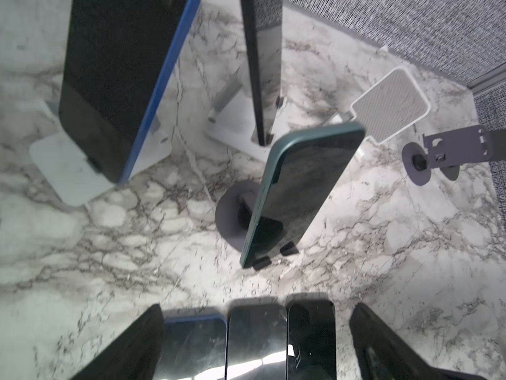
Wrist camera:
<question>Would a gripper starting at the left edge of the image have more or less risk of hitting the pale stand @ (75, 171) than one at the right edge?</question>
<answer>more</answer>
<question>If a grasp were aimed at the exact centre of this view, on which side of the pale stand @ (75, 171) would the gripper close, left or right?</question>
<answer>right</answer>
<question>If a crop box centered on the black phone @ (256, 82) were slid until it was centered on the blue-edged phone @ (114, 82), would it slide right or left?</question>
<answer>left</answer>
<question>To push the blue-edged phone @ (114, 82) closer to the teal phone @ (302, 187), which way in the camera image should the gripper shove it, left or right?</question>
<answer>right</answer>
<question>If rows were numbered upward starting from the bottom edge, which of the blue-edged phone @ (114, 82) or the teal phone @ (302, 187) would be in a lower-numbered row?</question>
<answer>the teal phone</answer>
